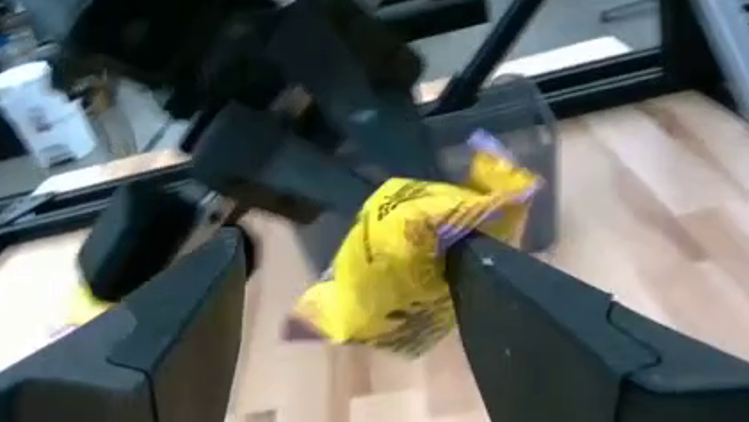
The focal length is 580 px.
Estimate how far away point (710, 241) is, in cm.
35.0
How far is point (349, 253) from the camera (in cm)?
11.8
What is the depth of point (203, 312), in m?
0.074
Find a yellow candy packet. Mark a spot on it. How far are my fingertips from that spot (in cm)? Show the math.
Where the fingertips would meet: pixel (350, 252), depth ≈ 11.0 cm
Yellow candy packet: pixel (376, 303), depth ≈ 11.4 cm
Ahead = object depth − fingertip depth = 11.4 − 11.0 = 0.4 cm
Right of the fingertips ≈ 0.6 cm
Down from the fingertips ≈ 1.1 cm
Total distance = √(ahead² + right² + down²) = √(0.4² + 0.6² + 1.1²) = 1.3 cm
